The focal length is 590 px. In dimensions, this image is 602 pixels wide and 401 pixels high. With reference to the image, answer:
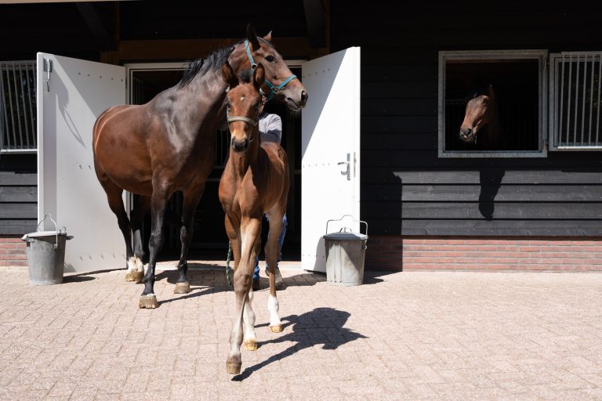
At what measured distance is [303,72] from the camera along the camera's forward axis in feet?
25.0

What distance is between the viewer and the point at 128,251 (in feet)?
23.2

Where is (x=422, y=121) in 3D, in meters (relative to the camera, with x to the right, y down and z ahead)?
(1.57, -1.03, 7.57)

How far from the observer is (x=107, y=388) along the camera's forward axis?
3.23 meters

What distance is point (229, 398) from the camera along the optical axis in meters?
3.08

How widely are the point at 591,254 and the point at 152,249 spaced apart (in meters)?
5.45

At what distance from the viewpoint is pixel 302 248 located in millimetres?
7586

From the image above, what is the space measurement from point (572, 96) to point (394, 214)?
2.73 metres

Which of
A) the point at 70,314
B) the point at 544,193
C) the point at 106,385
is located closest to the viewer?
the point at 106,385

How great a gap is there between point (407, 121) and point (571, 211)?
2.37m

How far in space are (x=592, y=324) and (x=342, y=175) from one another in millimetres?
3129

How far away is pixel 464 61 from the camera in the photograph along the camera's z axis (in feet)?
25.3

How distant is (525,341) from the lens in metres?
4.20

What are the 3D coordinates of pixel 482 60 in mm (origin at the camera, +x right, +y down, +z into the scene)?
(2373, -1830, 7676)

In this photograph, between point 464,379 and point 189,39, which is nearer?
point 464,379

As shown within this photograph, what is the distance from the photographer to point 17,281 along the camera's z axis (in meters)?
6.66

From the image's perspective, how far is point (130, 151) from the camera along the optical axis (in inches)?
242

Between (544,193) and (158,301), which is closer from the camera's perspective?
(158,301)

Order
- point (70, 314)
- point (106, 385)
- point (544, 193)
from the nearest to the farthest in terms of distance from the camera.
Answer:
point (106, 385) → point (70, 314) → point (544, 193)

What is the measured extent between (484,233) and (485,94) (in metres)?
1.77

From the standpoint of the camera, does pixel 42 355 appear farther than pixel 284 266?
No

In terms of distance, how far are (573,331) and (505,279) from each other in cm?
246

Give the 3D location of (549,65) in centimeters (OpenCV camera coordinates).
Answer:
(315, -172, 745)
